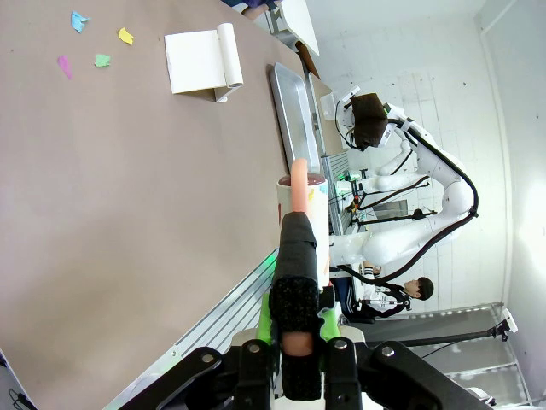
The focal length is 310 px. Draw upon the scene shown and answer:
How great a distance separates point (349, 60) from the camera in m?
3.660

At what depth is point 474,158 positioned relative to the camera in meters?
3.299

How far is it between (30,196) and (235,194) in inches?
15.23

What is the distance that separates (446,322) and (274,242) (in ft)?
13.291

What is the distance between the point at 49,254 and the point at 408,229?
1.001 metres

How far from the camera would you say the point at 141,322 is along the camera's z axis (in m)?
0.332

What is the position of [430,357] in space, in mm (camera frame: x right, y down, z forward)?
(1881, 1765, 3084)

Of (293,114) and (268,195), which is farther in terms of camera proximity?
(293,114)

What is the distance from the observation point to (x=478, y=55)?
2.977 meters

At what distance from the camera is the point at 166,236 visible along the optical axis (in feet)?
1.305

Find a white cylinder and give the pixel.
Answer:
[312, 217]

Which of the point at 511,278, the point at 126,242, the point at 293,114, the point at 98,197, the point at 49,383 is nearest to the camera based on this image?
the point at 49,383

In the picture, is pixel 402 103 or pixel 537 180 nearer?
pixel 537 180

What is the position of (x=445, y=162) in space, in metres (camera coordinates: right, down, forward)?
(0.601, -0.163, 0.957)

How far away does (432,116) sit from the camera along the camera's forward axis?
3.422m

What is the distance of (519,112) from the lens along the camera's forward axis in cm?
255.7

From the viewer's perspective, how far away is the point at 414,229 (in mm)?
968

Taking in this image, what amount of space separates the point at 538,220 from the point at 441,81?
2051 mm
